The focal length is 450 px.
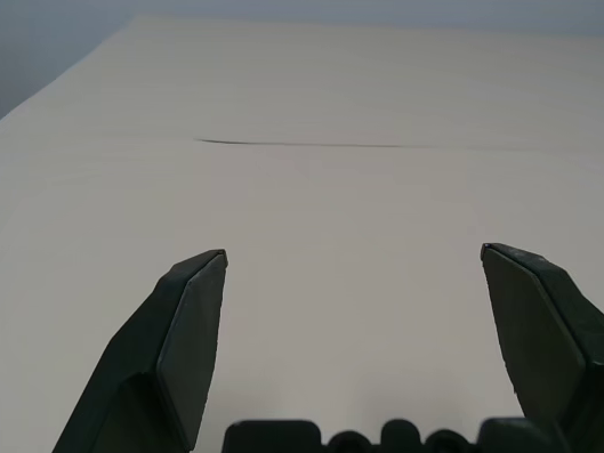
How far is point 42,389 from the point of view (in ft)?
0.62

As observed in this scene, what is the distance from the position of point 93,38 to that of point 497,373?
0.81 m

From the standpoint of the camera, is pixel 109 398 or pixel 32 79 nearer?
pixel 109 398

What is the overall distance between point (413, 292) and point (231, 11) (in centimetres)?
63.3

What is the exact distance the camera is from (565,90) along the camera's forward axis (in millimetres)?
512

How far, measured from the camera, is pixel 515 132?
0.41 meters

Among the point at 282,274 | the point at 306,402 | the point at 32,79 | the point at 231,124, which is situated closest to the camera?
the point at 306,402

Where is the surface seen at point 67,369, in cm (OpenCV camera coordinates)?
(-10.2, 6.2, 19.7)

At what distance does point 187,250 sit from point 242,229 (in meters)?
0.04

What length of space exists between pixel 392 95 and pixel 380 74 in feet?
0.21

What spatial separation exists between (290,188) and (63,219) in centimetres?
14.9

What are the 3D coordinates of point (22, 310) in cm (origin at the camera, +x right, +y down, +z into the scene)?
(-13.8, 4.2, 22.5)

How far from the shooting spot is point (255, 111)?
430mm

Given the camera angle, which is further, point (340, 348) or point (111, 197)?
point (111, 197)

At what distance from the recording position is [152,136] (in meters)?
0.38

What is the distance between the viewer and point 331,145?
1.245 ft

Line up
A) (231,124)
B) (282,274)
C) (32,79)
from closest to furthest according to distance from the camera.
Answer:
(282,274), (231,124), (32,79)

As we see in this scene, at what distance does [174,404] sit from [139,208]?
238 mm

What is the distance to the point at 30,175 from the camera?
33.4 centimetres

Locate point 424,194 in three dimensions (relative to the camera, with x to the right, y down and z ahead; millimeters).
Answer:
(88, -23, 322)

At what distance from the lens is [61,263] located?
0.843 feet

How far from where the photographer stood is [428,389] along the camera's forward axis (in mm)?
192

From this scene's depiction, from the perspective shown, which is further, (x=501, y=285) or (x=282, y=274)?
(x=282, y=274)
